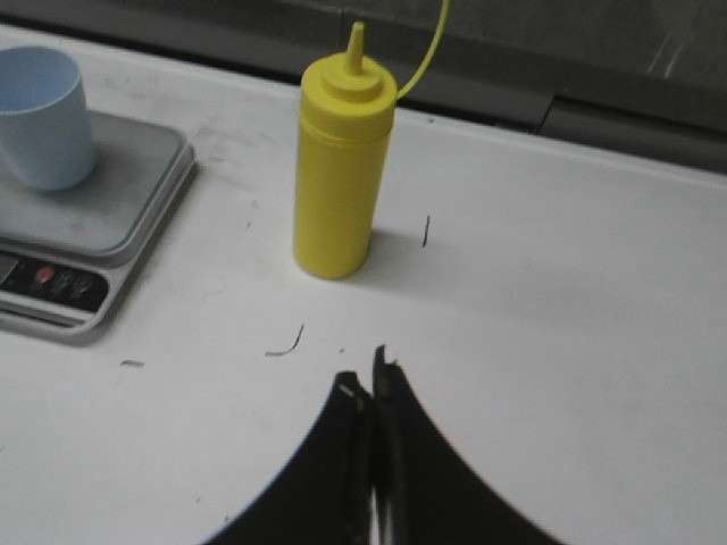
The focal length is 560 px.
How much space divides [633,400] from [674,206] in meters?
0.240

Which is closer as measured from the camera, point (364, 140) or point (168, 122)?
point (364, 140)

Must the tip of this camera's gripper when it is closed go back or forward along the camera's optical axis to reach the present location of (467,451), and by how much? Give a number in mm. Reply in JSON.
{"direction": "forward", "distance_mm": 265}

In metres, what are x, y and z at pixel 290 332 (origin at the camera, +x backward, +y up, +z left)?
(-0.426, -0.055, 0.053)

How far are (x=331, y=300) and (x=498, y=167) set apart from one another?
0.241m

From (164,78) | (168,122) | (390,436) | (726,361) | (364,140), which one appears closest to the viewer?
(390,436)

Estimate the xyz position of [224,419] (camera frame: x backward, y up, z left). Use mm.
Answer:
(-378, -108, 91)

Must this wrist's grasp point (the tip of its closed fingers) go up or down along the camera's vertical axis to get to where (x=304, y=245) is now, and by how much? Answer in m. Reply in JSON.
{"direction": "up", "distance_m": 0.042}

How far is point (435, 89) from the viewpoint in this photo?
0.591 metres

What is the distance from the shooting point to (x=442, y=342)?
436 millimetres

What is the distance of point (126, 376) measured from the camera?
1.277 ft

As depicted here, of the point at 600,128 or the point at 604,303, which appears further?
the point at 600,128

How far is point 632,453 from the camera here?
1.293ft

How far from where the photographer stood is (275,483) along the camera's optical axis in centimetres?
7.4

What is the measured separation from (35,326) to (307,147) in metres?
0.226

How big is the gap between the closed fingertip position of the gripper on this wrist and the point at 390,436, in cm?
3.2

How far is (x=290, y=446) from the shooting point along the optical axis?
37.2 centimetres

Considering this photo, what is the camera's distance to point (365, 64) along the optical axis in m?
0.346

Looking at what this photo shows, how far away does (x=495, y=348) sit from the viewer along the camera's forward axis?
0.438 m

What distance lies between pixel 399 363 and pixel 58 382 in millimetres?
236

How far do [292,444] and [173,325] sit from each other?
0.420 ft

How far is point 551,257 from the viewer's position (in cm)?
50.5

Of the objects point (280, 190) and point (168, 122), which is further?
point (168, 122)

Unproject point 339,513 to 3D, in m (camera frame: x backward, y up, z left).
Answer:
(-0.067, -0.030, 0.002)

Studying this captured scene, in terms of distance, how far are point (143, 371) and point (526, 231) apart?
34.8 centimetres

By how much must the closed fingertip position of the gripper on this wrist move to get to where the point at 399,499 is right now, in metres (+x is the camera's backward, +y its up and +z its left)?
(0.047, 0.002, -0.002)

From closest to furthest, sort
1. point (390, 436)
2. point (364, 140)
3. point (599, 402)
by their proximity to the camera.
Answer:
point (390, 436), point (364, 140), point (599, 402)
